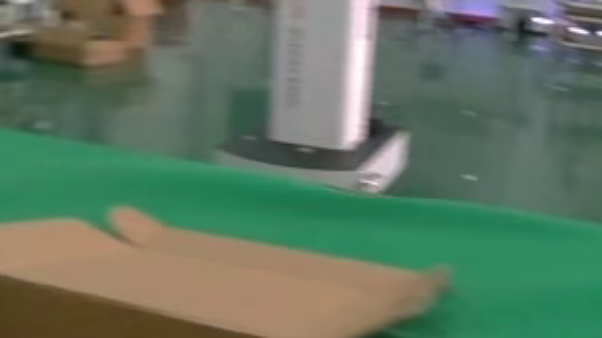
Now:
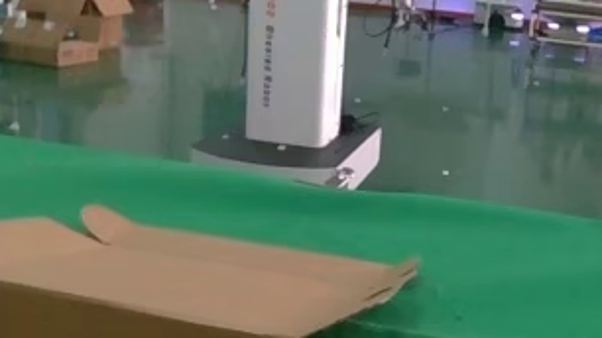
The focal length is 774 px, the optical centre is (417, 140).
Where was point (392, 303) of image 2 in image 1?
[422, 312]
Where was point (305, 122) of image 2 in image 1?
[331, 125]
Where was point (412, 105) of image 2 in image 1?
[436, 108]
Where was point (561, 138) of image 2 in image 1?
[586, 144]
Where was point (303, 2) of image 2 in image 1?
[330, 5]
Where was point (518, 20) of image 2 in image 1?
[542, 25]
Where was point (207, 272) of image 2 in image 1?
[236, 276]
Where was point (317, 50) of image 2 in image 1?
[343, 52]
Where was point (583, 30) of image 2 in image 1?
out of view
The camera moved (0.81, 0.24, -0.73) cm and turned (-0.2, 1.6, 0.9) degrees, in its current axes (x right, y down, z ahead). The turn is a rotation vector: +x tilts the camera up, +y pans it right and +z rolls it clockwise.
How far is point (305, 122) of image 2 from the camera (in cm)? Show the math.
Same point in image 1: (331, 125)
Lens distortion: small
Corrected for the turn = (331, 125) rotated by (0.2, -1.6, -0.9) degrees = (309, 124)
Disparity in x = 309 - 305 = 4 px, too small to triangulate
Depth ≈ 262.0 cm
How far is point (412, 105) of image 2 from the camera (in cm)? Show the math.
Same point in image 1: (436, 108)
Lens distortion: small
Corrected for the turn = (436, 108) rotated by (0.2, -1.6, -0.9) degrees = (414, 105)
Disparity in x = 414 - 412 = 2 px, too small to triangulate
Depth ≈ 434.6 cm
